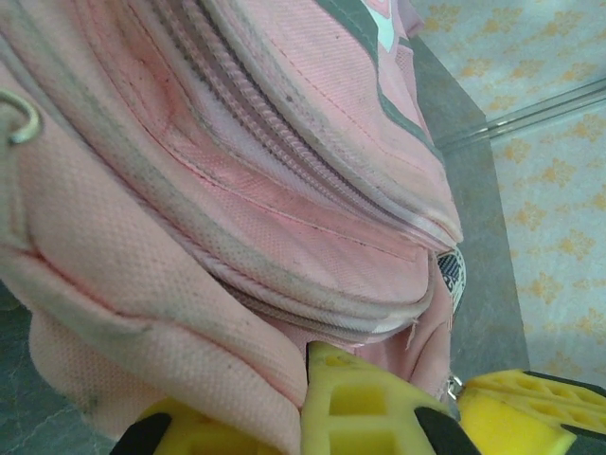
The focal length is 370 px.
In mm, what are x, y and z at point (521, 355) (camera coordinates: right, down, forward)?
(366, 209, 606)

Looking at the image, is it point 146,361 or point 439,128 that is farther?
point 439,128

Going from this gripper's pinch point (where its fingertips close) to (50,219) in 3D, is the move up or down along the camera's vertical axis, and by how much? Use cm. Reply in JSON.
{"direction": "up", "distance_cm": 3.6}

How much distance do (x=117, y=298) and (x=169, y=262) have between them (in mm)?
10

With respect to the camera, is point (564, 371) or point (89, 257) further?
point (564, 371)

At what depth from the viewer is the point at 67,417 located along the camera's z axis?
0.477 ft

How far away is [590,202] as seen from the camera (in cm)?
66.7

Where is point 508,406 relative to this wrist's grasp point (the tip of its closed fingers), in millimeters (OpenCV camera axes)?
(83, 37, 55)

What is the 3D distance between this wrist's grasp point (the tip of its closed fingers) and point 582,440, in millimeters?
114

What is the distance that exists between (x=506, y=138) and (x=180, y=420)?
2.927ft

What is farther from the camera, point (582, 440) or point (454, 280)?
point (454, 280)

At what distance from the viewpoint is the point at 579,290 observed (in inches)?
25.76

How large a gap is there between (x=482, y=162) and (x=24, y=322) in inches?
27.81

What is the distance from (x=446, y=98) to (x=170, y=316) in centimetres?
62.9

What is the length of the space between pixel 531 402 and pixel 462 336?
1.038 feet

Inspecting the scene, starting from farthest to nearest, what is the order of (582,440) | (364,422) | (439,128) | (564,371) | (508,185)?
(508,185)
(564,371)
(439,128)
(582,440)
(364,422)

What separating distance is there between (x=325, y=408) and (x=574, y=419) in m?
0.135

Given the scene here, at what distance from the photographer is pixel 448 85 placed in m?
0.615

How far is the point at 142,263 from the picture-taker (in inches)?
2.48

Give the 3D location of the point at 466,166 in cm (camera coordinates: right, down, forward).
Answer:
(26.9, -9.9, 59.4)

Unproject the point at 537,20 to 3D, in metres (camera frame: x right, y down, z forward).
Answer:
(0.349, -0.304, 0.539)

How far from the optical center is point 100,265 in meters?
0.062

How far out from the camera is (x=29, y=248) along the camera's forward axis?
0.206ft

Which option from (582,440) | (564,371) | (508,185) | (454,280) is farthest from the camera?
(508,185)

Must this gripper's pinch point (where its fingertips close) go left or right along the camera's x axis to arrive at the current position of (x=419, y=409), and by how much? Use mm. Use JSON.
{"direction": "right", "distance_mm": 19}

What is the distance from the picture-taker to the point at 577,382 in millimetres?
173

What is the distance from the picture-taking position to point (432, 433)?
0.056 meters
